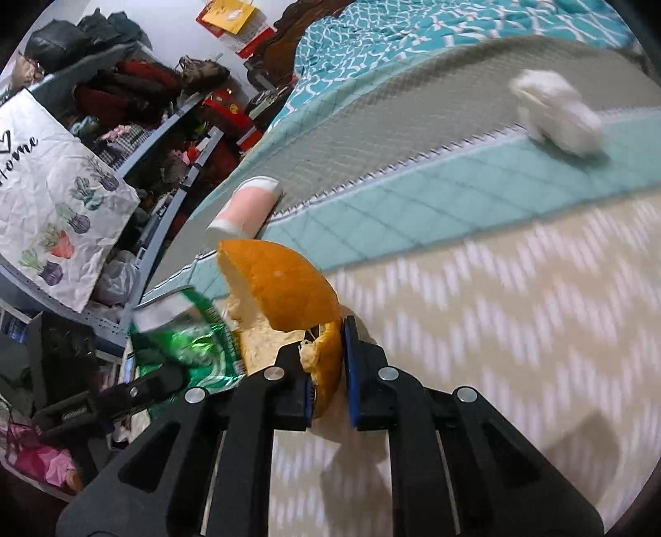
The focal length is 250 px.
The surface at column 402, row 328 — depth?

12.0cm

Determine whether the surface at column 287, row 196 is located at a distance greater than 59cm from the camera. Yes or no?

No

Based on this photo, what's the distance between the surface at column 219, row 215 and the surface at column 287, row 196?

7.9cm

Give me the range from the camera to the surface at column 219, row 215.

25.2cm

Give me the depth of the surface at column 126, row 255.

85.5cm

